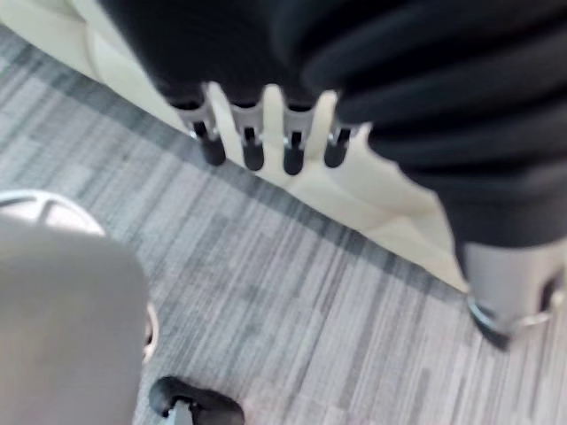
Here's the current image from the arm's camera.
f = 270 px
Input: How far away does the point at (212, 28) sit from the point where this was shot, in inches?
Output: approximately 3.2 inches
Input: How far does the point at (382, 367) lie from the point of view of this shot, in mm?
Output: approximately 670 millimeters
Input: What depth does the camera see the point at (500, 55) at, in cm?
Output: approximately 6.3 centimeters
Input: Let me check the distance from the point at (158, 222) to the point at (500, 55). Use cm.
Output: approximately 60.4 centimeters
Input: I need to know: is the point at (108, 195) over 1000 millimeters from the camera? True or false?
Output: false
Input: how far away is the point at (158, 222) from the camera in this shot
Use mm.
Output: approximately 567 millimeters
